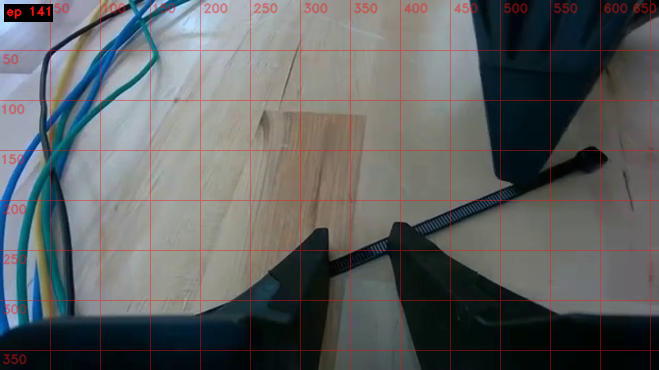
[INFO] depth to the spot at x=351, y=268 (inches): 4.6
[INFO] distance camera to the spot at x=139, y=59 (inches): 7.3
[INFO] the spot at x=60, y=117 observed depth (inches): 6.7
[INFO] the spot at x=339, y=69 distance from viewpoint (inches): 6.5
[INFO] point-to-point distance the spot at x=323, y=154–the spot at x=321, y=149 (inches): 0.1
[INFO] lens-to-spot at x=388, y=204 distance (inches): 5.0
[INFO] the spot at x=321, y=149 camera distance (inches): 5.6
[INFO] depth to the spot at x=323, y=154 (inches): 5.5
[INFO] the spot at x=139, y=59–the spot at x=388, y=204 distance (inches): 6.4
